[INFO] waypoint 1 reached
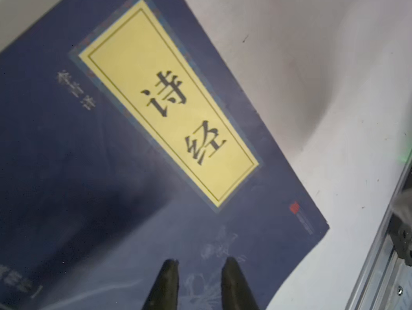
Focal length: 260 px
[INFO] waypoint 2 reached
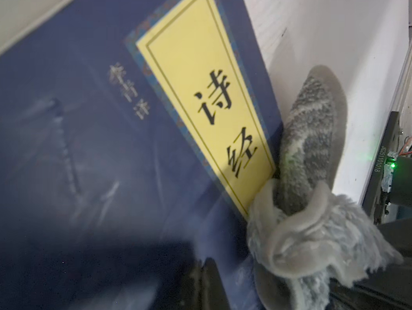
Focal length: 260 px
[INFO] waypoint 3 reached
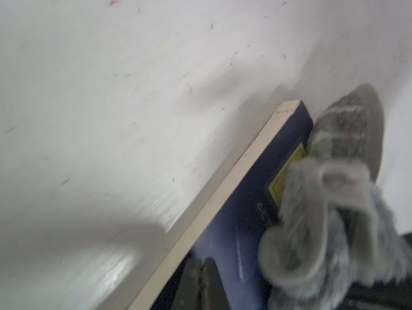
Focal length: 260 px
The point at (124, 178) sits 0.091 m from the camera.
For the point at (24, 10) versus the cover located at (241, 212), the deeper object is the cover located at (241, 212).
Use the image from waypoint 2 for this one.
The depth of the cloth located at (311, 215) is 0.116 m.
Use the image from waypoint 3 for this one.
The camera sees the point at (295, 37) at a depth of 0.142 m.
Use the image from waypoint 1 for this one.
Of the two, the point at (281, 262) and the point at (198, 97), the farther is the point at (281, 262).
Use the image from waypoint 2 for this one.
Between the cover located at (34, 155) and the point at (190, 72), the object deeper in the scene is the point at (190, 72).
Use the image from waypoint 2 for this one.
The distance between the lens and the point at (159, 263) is 0.094 m.
